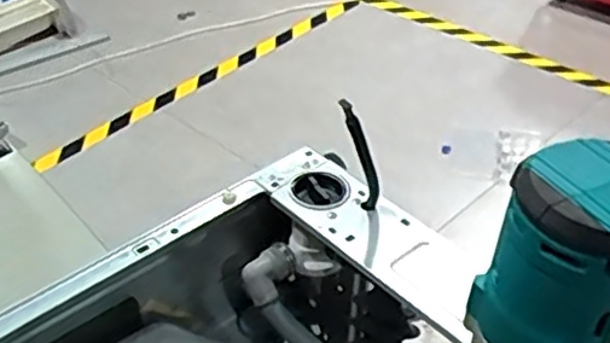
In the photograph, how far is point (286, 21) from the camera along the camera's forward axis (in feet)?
6.987

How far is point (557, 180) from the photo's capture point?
263mm

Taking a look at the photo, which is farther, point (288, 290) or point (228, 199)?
point (288, 290)

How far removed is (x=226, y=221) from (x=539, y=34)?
1469mm

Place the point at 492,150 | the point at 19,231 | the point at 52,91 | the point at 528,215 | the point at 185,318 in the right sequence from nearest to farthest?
the point at 528,215, the point at 185,318, the point at 19,231, the point at 492,150, the point at 52,91

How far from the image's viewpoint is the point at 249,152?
1.781 meters

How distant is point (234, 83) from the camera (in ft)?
6.272

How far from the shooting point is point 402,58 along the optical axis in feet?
6.526

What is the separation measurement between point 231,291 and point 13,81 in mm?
1279

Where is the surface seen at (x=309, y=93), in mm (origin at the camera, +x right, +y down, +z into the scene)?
(10, -197, 1918)

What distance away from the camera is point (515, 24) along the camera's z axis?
6.732 ft

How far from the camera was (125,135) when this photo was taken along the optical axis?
175.0 cm

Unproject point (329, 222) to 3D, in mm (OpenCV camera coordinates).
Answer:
(23, 50, 722)

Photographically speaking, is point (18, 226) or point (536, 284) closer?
point (536, 284)

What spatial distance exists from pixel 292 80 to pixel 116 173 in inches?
21.55

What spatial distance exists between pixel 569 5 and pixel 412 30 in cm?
42.0

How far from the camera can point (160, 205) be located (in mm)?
1627

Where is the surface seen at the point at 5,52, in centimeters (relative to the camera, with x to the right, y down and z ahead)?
(-82.3, -32.6, 201.3)

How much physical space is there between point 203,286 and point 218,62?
1240 millimetres

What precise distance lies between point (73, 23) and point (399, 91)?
943 millimetres

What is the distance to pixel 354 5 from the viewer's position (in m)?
2.198

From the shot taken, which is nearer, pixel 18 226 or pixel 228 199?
pixel 228 199

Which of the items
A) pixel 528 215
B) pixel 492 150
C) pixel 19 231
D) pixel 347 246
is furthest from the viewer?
pixel 492 150
